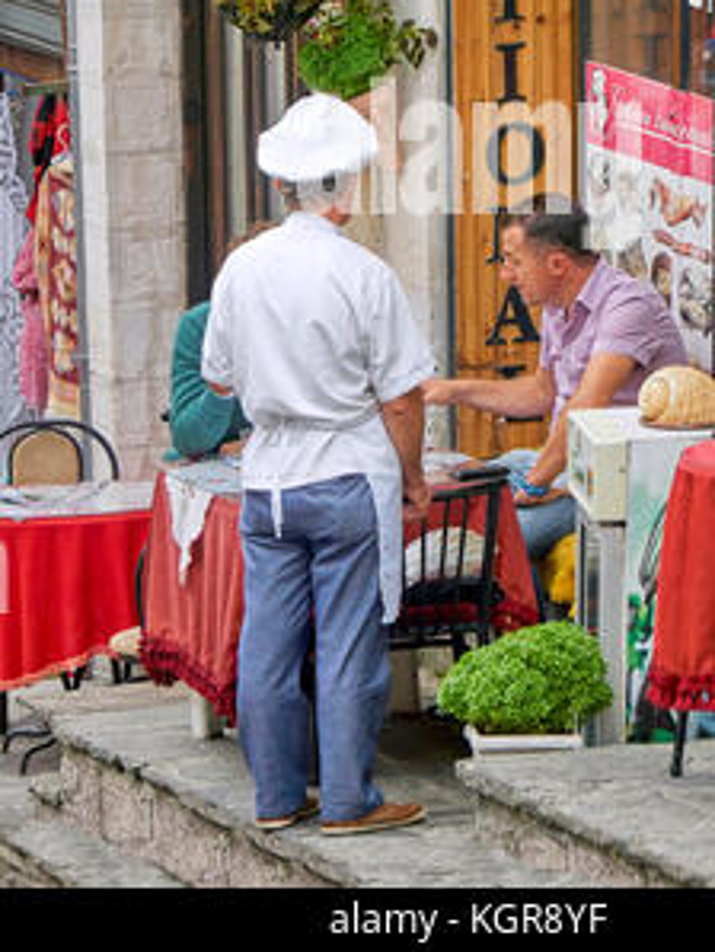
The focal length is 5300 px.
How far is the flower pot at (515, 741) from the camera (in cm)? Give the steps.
Endpoints: (463, 738), (582, 745)
Physical span ≈ 28.2 cm
Span in the image = √((582 − 463)² + (745 − 738)²) = 119 px
Depth = focal length × physical span / span in the image = 5300 × 28.2 / 119 = 1256.0 cm
